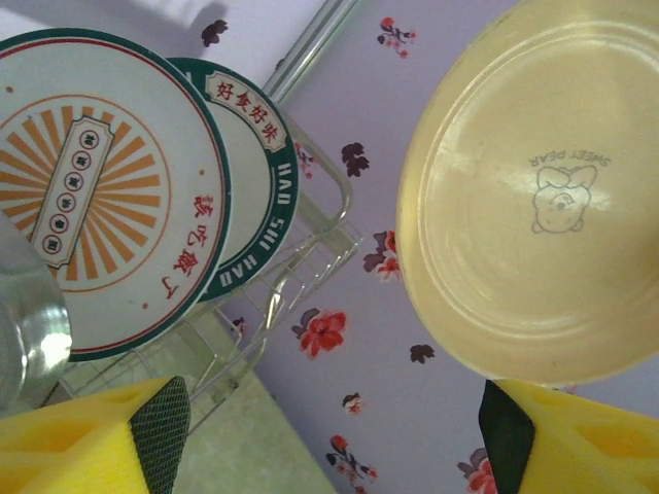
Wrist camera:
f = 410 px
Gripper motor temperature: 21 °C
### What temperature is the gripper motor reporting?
The gripper motor is reporting 21 °C.

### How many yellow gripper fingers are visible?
Two fingers.

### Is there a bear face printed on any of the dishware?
Yes, a bear face is printed on the pale yellow dish.

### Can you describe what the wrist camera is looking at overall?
The camera looks at a surface with a purple floral covering, with a pale yellow dish on the right and decorated plates by a wire rack on the left. Part of a shiny metal item shows at the left edge. The gripper's yellow fingers with dark pads are at the bottom corners.

### How far away is the green-rimmed plate located at (x=257, y=175) from the hand's fingertips (centimeters)? Answer in a sentence.
I estimate 22.2 cm.

### After a 30 cm push forward along its pointing axis, is the end effector still shy of the held yellow plate located at (x=535, y=206)? Reply YES or NO.
NO

### Tell me how far into the scene the orange-sunburst plate located at (x=93, y=196) sits, measured from the camera. Answer in centimeters. Answer in a sentence.
The orange-sunburst plate located at (x=93, y=196) sits about 22.9 cm away.

